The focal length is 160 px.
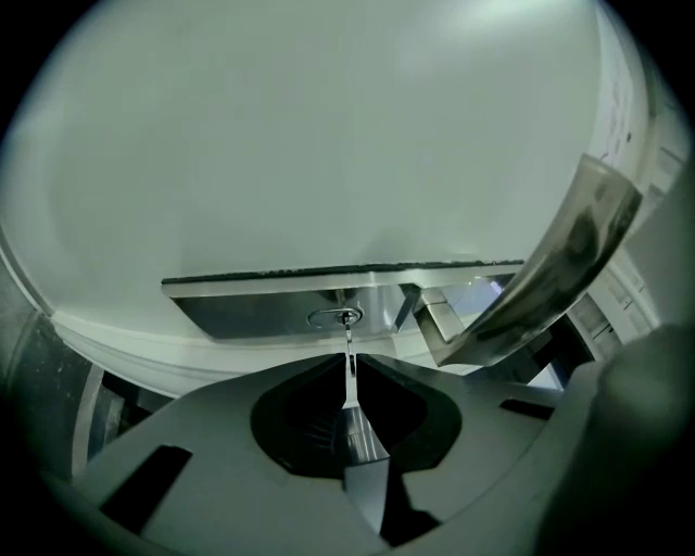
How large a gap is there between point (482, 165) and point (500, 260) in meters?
0.095

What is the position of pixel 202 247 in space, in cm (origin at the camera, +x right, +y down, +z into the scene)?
(-8.2, -1.7, 7.2)

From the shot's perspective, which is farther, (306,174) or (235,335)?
(235,335)

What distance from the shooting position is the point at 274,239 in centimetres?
7.8

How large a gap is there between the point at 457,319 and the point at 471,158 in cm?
9.8

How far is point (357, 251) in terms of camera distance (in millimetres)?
92

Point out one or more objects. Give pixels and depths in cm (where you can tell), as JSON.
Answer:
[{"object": "keyhole", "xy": [342, 318], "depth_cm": 11.3}, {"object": "thin metal key", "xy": [349, 345]}]

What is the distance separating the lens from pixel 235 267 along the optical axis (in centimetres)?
8.5

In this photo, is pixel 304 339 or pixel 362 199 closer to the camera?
pixel 362 199

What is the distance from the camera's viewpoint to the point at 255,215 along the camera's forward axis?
68mm

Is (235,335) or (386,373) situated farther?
(235,335)

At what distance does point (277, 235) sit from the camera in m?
0.077

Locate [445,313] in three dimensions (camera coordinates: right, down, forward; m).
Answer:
(0.067, 0.026, 0.103)

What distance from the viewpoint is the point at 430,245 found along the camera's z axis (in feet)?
0.316

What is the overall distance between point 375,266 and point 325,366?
0.214 feet

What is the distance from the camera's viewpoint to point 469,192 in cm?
7.4

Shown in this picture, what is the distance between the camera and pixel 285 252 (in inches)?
3.33
